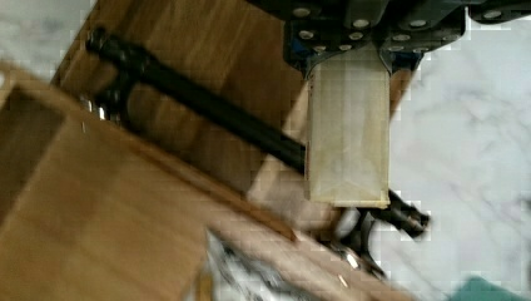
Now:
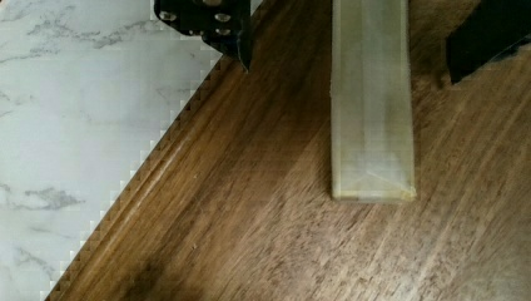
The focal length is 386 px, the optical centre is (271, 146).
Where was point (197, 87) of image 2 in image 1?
out of view
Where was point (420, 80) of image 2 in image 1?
out of view
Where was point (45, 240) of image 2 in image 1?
[48, 49]
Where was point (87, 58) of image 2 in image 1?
out of view
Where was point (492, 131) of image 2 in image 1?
out of view
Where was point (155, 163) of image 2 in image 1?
out of view
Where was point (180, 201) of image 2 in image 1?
[122, 16]
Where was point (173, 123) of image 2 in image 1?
out of view
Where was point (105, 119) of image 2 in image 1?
out of view
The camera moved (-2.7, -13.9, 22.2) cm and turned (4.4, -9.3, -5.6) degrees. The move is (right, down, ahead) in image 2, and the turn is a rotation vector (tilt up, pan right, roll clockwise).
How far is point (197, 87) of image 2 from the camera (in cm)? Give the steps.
Same point in image 1: out of view, so can't triangulate
Depth ≈ 21.6 cm
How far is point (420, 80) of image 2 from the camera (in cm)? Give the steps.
Same point in image 1: out of view, so can't triangulate
Depth ≈ 18.8 cm
